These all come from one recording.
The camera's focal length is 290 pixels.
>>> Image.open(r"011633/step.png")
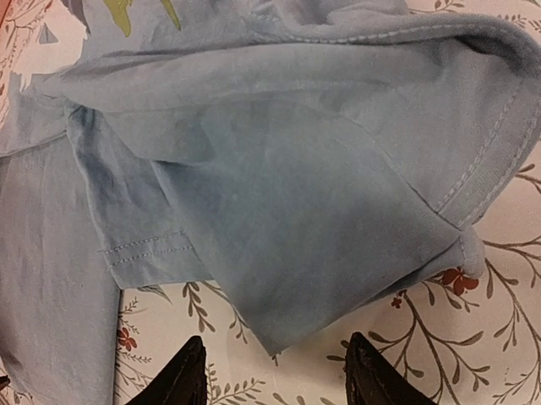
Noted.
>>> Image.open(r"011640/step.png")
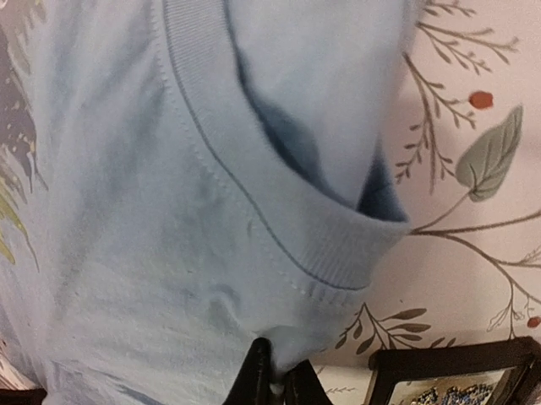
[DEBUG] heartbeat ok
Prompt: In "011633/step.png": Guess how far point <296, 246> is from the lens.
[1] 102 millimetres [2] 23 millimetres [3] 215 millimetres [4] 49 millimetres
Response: 1

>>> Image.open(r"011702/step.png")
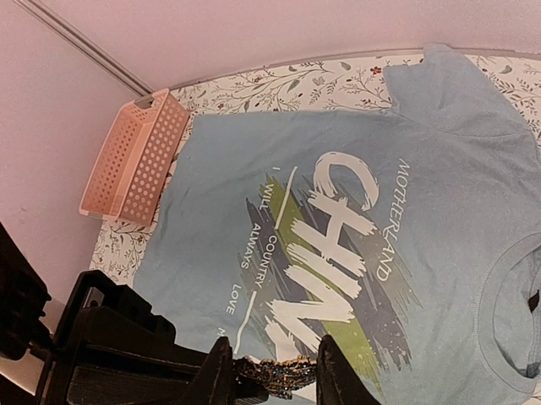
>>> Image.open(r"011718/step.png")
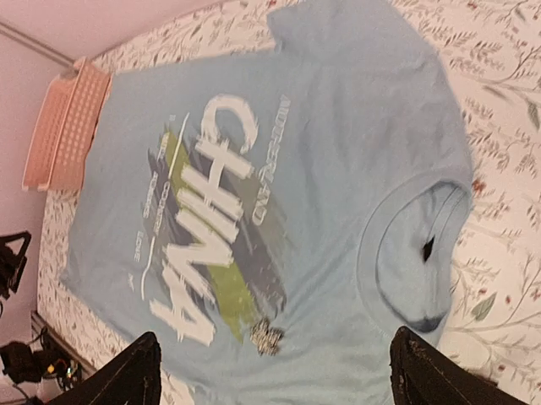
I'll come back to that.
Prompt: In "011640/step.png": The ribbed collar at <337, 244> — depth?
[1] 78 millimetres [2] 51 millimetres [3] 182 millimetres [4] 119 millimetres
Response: 1

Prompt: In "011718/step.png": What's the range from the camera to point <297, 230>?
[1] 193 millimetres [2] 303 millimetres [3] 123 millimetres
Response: 2

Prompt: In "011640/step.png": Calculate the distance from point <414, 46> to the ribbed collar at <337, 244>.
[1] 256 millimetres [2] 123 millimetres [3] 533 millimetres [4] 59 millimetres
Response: 4

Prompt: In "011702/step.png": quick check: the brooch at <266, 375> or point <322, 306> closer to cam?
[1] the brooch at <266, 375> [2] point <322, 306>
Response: 1

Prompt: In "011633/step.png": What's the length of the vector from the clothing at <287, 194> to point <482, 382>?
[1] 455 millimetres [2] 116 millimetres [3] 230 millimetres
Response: 2

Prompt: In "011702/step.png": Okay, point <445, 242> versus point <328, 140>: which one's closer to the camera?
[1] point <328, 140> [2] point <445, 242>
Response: 2

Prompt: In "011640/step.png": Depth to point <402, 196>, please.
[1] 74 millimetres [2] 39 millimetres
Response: 1

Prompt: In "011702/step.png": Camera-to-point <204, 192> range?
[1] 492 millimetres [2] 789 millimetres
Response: 1

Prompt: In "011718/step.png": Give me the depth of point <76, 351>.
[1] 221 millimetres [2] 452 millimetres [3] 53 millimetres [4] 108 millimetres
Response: 2

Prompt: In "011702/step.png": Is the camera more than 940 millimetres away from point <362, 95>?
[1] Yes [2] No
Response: 2

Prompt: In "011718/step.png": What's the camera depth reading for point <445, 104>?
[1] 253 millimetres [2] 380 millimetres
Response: 1

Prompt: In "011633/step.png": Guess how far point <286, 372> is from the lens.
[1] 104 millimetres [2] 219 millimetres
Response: 1

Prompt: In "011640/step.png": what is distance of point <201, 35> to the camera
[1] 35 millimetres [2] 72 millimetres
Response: 2

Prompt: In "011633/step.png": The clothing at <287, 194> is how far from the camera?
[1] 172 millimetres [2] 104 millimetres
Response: 2

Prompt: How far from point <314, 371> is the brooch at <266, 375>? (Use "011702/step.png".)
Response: 17 millimetres

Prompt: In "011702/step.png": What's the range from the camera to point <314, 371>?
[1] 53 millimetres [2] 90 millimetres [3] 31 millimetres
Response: 2

